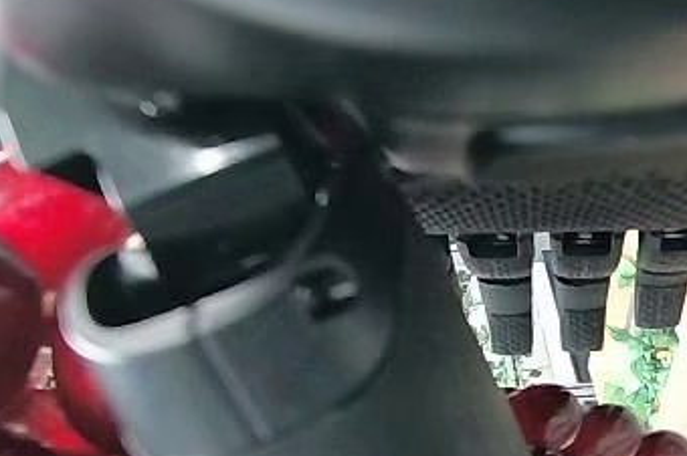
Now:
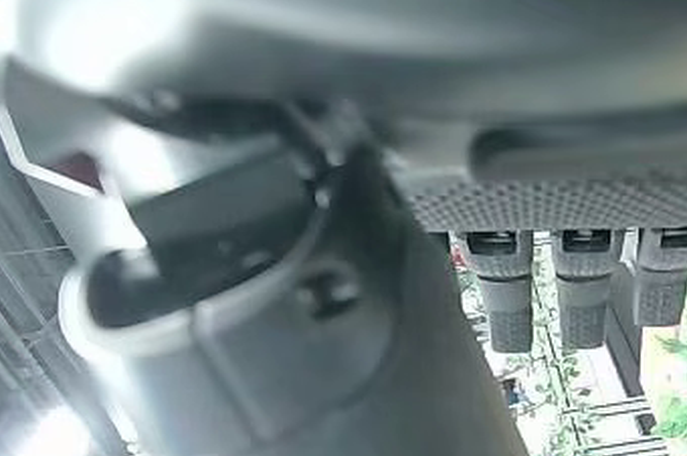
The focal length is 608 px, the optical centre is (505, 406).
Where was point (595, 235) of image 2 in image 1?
on the gripper
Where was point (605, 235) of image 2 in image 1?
on the gripper
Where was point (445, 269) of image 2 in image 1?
on the gripper
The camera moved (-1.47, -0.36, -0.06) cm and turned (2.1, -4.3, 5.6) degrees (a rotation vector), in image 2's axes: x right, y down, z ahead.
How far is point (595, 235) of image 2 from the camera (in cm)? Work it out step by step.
In image 1: it moves with the camera, so can't triangulate
Estimated depth ≈ 14.1 cm
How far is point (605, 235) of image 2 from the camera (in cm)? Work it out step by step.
In image 1: it moves with the camera, so can't triangulate
Estimated depth ≈ 14.4 cm
